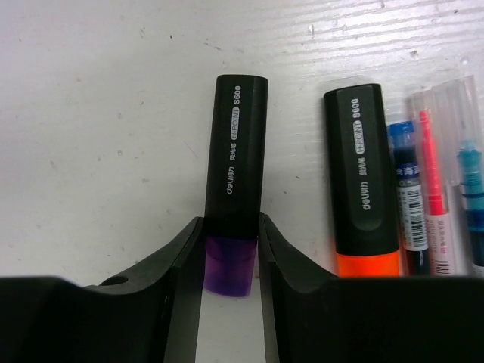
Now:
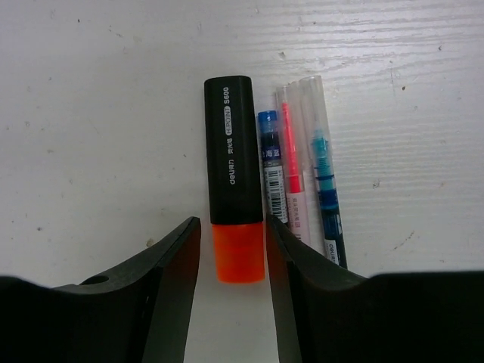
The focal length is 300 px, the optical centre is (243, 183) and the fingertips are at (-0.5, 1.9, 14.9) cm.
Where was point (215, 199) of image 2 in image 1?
[345, 227]
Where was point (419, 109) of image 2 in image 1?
out of view
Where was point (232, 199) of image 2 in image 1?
[366, 226]
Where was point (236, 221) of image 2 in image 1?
[368, 251]
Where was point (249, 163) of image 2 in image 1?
[383, 184]
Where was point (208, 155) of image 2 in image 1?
[332, 177]
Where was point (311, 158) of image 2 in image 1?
[457, 172]
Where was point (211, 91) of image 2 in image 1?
[337, 104]
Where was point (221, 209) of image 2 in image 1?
[351, 238]
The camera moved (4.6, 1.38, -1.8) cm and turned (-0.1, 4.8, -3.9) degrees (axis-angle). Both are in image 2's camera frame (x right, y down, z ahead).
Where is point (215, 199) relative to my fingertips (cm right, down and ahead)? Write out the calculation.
Same point in image 1: (345, 227)
Lens distortion: small
With the camera's turn undone = (345, 227) rotated by (0.1, -4.8, 3.9) degrees = (315, 231)
Disparity in x = 315 - 215 = 100 px
Pixels from centre = 315 - 243 = 72 px
Depth = (focal length · move right - pixels from centre · move ahead) / disparity = (300 · 4.6 - 72 · (-1.8)) / 100 = (1380 - (-129.6)) / 100 = 1509.6 / 100 = 15.1 cm
Right of the camera = (x - centre x) · depth / focal length = (215 - 243) · 15.1 / 300 = -1.4 cm
Down from the camera = (y - centre y) · depth / focal length = (199 - 183) · 15.1 / 300 = 0.8 cm
From the fingertips = (right, down, depth) - fingertips = (-1.4, 0.8, 15.1) - (-0.5, 1.9, 14.9) = (-0.9, -1.1, 0.2) cm
Between the fingers? maybe
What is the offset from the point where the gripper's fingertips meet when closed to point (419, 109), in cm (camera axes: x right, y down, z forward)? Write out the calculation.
Same point in image 1: out of view, so can't triangulate
Depth ≈ 14.6 cm
Right of the camera ≈ 8.7 cm
Down from the camera ≈ -3.7 cm
From the fingertips = (right, down, depth) - fingertips = (8.7, -3.7, 14.6) - (-0.5, 1.9, 14.9) = (9.2, -5.6, -0.3) cm
Between the fingers? no
